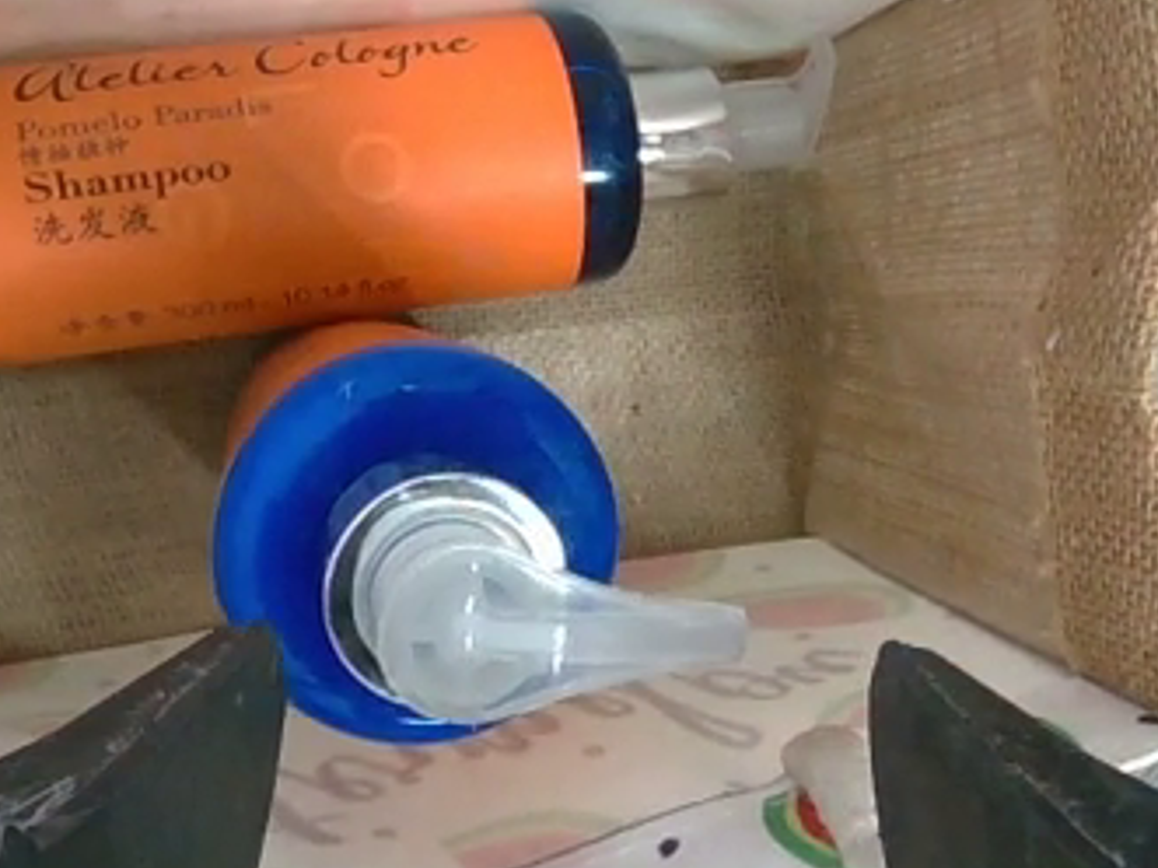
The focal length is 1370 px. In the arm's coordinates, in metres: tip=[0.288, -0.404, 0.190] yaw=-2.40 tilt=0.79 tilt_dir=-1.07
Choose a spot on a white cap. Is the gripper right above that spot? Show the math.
White cap: at (470, 624)
Going straight down, the gripper lands at: (571, 655)
Error right in the image ~ -0.011 m
Error up in the image ~ 0.004 m
Image right, in the arm's axes = (cos(yaw), sin(yaw)) = (cos(-2.40), sin(-2.40)) = (-0.737, -0.675)
Image up, in the arm's axes = (-sin(yaw), cos(yaw)) = (0.675, -0.737)
Move = error right * image right + error up * image up = -0.011 * (-0.737, -0.675) + 0.004 * (0.675, -0.737) = (0.011, 0.004) m
New position = tip + move = (0.288, -0.404) + (0.011, 0.004) = (0.299, -0.400) m
Length of the move = sqrt(0.011**2 + 0.004**2) = 0.012 m
Lined up (within 0.02 m)? 0.012 < 0.02, so yes
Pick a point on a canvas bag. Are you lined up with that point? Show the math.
Canvas bag: at (907, 337)
Going straight down, the gripper lands at: (571, 655)
Error right in the image ~ 0.091 m
Error up in the image ~ 0.034 m
Image right, in the arm's axes = (cos(yaw), sin(yaw)) = (cos(-2.40), sin(-2.40)) = (-0.737, -0.675)
Image up, in the arm's axes = (-sin(yaw), cos(yaw)) = (0.675, -0.737)
Move = error right * image right + error up * image up = 0.091 * (-0.737, -0.675) + 0.034 * (0.675, -0.737) = (-0.044, -0.086) m
New position = tip + move = (0.288, -0.404) + (-0.044, -0.086) = (0.244, -0.490) m
Length of the move = sqrt((-0.044)**2 + (-0.086)**2) = 0.097 m
Lined up (within 0.02 m)? 0.097 >= 0.02, so no
